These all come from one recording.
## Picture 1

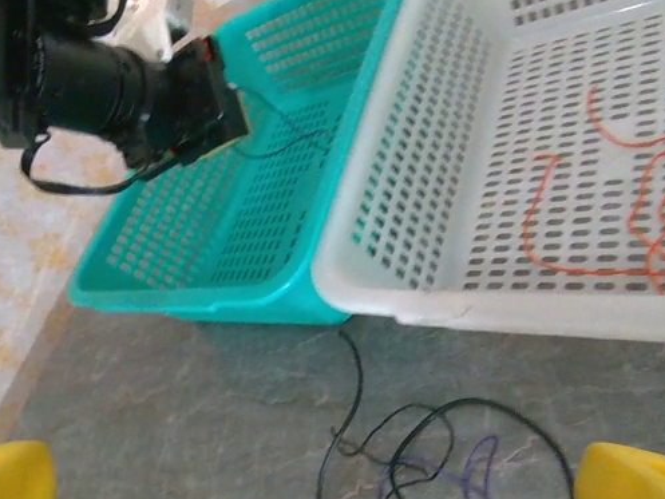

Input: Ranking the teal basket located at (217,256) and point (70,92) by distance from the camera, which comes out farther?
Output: The teal basket located at (217,256) is further.
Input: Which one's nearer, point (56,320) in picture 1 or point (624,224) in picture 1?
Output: Point (624,224) in picture 1 sits closer.
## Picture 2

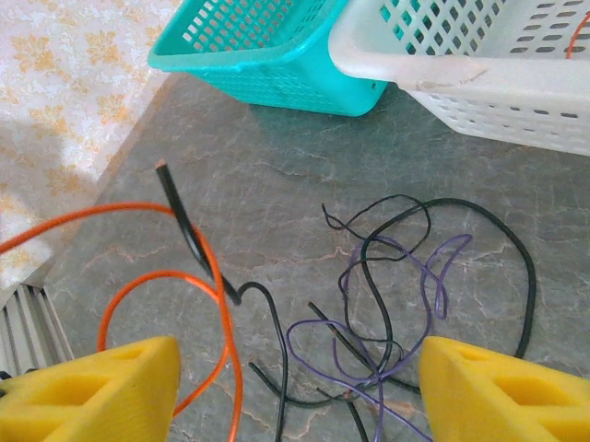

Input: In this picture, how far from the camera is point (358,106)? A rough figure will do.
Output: Approximately 28 centimeters.
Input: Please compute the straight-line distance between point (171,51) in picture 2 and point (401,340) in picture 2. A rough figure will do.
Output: About 35 centimeters apart.
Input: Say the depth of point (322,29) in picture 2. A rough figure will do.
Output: 19 centimeters.
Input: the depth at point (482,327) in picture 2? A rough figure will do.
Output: Around 19 centimeters.
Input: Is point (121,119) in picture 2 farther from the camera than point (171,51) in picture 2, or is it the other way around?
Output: It's point (121,119) in picture 2.
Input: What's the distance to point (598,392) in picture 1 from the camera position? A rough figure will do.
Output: It's about 28 centimeters away.
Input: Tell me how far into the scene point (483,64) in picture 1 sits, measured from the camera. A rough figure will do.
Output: Estimated at 44 centimeters.
